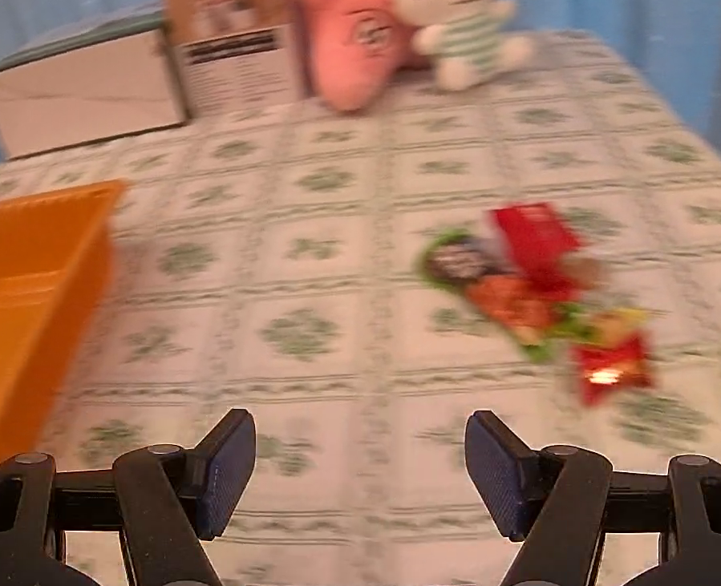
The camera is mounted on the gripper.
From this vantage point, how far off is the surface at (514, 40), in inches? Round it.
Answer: ~23 inches
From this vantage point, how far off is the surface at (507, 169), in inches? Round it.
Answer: ~19 inches
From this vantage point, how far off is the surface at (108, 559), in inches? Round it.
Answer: ~11 inches
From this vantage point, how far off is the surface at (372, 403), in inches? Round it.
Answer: ~13 inches
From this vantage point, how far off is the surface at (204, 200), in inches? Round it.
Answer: ~20 inches
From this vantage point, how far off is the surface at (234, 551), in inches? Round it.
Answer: ~10 inches
